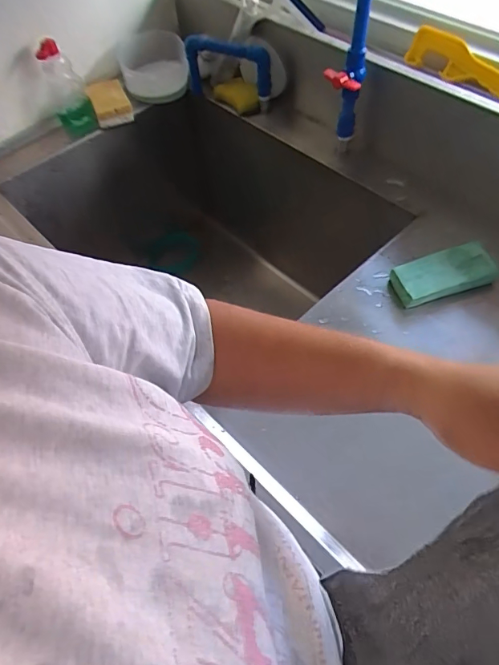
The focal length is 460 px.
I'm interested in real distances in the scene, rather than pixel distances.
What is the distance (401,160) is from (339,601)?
74.0 centimetres

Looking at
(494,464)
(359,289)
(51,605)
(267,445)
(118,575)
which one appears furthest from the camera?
(359,289)

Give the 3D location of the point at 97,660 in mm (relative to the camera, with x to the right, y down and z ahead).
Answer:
(-57, 123, 171)

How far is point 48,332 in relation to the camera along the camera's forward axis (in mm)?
232

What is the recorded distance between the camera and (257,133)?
94.2 centimetres

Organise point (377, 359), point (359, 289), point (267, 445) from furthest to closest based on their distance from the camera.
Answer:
point (359, 289)
point (267, 445)
point (377, 359)

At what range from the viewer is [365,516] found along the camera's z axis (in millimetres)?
502

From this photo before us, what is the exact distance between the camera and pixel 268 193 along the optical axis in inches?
42.52

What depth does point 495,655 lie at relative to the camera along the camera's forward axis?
32.9 cm

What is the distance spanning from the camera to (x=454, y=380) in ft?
0.873

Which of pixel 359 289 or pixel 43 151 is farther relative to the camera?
pixel 43 151

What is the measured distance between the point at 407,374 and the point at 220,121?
830 mm

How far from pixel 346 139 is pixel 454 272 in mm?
338

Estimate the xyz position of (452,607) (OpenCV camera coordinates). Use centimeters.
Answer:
(15.1, 20.5, 34.0)

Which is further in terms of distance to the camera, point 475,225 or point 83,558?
point 475,225

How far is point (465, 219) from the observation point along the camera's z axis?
2.415ft

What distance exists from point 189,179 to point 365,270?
610 millimetres

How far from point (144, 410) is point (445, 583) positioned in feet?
0.859

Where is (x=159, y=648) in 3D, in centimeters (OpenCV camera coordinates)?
(-3.7, 13.0, 18.7)

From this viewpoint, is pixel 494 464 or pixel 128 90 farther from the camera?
pixel 128 90

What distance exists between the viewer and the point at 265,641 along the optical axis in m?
0.221

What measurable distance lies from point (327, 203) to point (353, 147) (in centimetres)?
17.0

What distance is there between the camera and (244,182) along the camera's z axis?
108.7 cm
